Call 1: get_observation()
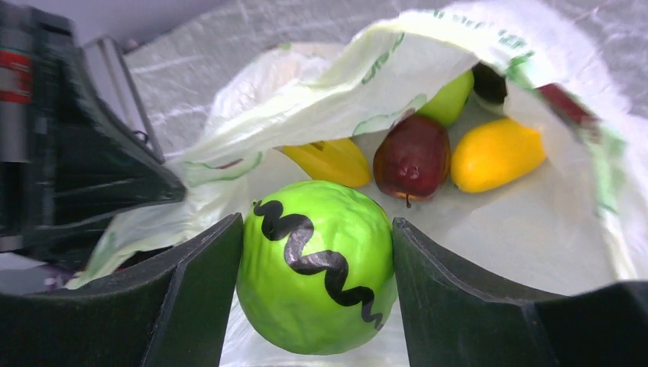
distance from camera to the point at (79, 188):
7 inches
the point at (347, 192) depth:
6 inches
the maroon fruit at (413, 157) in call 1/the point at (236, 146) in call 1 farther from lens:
the maroon fruit at (413, 157) in call 1
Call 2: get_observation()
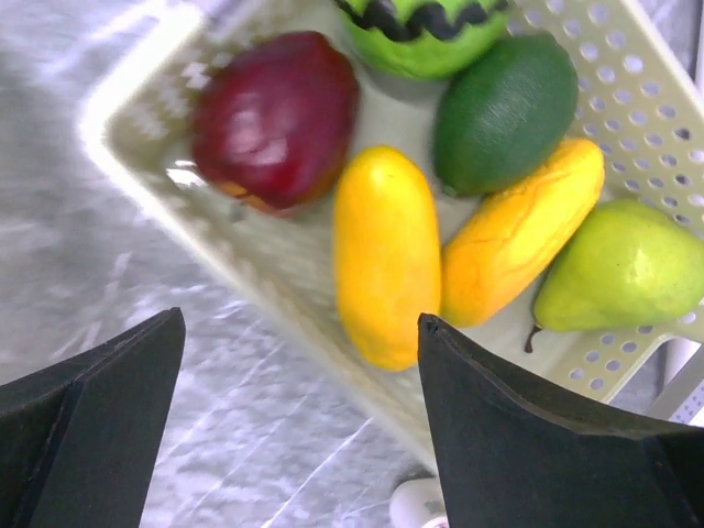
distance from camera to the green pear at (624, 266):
10 inches
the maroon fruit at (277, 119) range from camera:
8 inches
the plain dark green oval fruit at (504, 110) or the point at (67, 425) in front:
the point at (67, 425)
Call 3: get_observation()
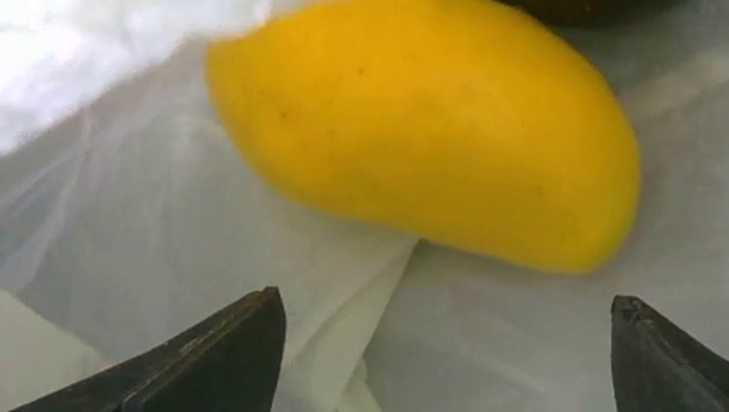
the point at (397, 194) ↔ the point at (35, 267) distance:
6 inches
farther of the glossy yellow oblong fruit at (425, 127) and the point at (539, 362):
the point at (539, 362)
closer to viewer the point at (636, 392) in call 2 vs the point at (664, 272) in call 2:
the point at (664, 272) in call 2
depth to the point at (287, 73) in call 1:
10 inches
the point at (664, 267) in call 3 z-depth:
7 inches
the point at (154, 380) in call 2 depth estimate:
5 inches
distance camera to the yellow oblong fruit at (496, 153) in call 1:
12 inches
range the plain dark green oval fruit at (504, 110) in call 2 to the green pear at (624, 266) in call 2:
4 inches
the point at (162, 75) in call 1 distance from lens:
18 inches
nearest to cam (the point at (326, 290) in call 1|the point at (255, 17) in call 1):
the point at (326, 290) in call 1
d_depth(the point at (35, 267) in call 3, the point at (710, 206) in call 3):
4 inches
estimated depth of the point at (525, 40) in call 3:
7 inches
